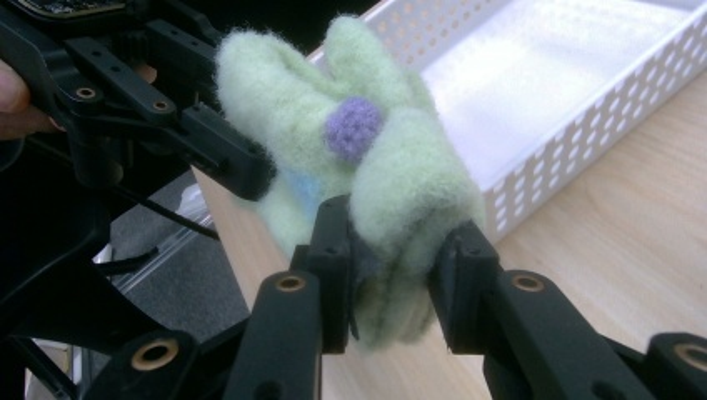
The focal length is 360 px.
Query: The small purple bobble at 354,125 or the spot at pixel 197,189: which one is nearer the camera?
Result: The small purple bobble at 354,125.
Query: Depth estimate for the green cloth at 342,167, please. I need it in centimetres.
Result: 9.3 cm.
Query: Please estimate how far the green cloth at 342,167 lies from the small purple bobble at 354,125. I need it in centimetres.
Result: 1.2 cm.
